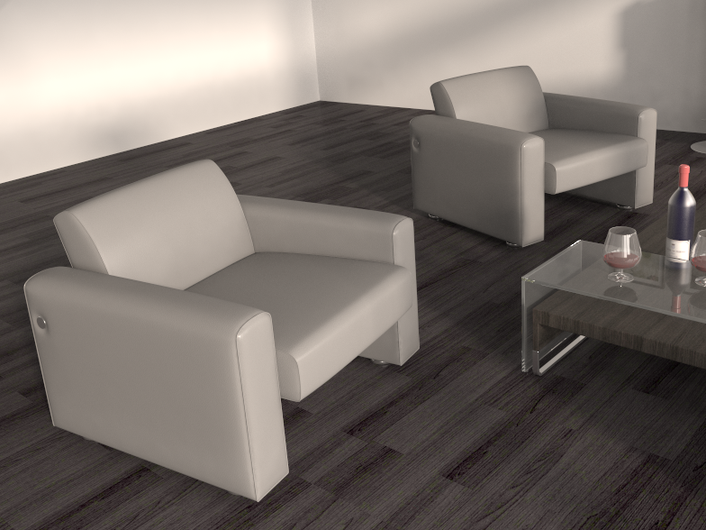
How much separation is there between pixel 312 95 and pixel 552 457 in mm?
6066

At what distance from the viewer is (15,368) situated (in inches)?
118

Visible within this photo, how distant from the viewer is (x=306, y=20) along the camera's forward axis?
24.8 ft

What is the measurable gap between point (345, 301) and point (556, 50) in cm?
443

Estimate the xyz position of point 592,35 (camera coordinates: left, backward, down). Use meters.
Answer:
(-1.77, -5.85, -1.70)

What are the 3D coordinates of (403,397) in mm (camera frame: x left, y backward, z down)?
(-164, -2615, 425)

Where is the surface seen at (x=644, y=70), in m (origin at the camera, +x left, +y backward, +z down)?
(-2.09, -5.68, -1.39)

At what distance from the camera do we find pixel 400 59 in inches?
279

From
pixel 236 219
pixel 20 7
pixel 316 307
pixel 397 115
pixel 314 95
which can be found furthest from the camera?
pixel 314 95

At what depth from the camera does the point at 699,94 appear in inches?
216

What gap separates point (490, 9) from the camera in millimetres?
6326

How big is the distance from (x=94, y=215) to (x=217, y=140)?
13.9 feet

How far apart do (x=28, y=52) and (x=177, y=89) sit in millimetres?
1328

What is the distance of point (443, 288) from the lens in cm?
339

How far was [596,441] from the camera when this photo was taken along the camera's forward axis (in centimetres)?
232

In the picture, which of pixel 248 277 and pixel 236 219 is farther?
pixel 236 219

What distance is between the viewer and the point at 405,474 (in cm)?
224

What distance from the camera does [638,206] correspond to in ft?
13.4

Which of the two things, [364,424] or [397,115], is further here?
[397,115]

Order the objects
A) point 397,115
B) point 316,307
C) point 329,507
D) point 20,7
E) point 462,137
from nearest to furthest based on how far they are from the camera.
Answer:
point 329,507
point 316,307
point 462,137
point 20,7
point 397,115

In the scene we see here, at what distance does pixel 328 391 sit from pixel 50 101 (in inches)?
163

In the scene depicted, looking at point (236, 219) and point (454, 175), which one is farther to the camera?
point (454, 175)

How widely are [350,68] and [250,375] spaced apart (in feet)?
19.4
